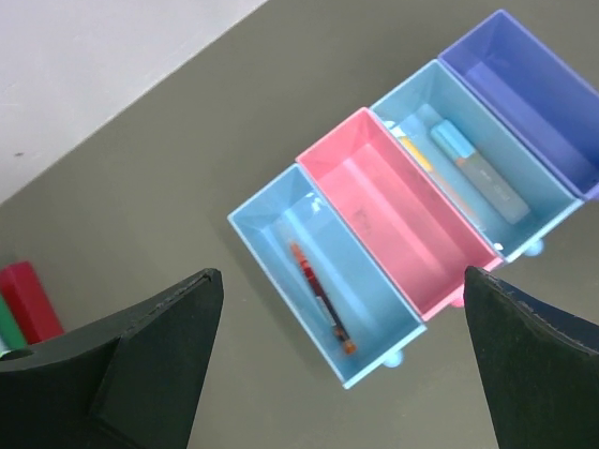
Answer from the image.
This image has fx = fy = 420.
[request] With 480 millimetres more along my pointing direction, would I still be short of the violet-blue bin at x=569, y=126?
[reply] no
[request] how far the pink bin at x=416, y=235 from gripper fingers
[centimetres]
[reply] 25.5 centimetres
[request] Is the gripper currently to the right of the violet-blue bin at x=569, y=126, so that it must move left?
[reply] no
